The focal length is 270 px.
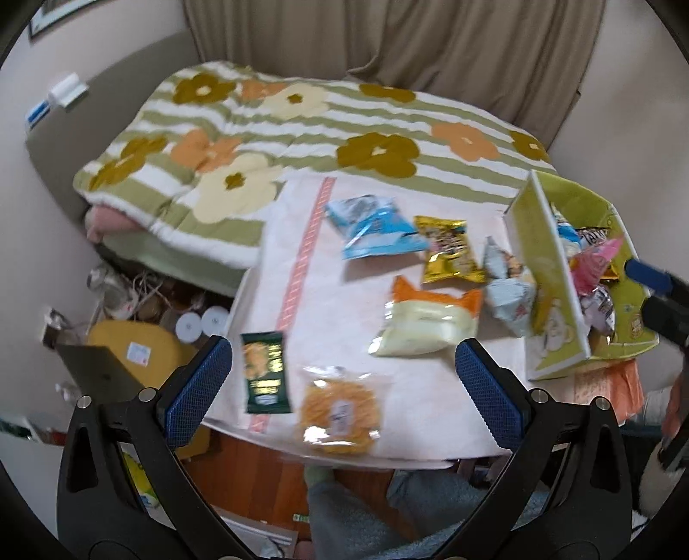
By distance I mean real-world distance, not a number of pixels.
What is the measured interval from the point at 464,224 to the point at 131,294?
1276mm

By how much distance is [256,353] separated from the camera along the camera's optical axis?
0.287 metres

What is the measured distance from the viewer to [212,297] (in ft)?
3.334

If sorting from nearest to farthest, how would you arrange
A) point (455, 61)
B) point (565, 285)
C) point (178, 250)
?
point (565, 285)
point (178, 250)
point (455, 61)

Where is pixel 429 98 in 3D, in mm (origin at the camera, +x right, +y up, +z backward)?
(406, 800, -1043)

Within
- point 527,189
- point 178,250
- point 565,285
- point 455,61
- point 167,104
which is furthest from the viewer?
point 455,61

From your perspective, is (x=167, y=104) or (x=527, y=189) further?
(x=167, y=104)

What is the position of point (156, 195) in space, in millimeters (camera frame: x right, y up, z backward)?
(-526, 194, -584)

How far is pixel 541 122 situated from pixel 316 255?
1567 millimetres

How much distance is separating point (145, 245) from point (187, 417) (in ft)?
2.807

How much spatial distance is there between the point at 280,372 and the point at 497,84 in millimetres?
1620

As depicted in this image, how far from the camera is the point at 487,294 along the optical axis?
0.293 metres

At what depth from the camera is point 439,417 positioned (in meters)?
0.262

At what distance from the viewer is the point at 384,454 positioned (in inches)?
9.41

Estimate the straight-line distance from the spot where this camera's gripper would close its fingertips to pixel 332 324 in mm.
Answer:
195

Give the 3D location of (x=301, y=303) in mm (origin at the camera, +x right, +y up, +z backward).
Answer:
(-56, -49, -333)

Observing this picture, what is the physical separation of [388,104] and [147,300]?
1328 mm

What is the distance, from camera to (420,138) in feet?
2.881

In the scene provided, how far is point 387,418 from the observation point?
10.29 inches

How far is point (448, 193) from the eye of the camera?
741 mm

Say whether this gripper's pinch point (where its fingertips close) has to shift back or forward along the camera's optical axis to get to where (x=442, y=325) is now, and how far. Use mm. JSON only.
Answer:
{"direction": "forward", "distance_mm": 140}

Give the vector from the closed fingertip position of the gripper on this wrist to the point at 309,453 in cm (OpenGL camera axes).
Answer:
(-3.5, -15.2, -8.2)

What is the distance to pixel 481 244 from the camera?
1.321 feet

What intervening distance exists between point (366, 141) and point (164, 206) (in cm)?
67.2

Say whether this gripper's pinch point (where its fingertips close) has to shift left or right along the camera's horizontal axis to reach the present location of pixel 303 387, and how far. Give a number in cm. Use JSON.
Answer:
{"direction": "left", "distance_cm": 4.7}

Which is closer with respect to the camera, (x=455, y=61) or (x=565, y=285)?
(x=565, y=285)

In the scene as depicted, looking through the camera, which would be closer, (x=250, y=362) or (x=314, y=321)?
(x=250, y=362)
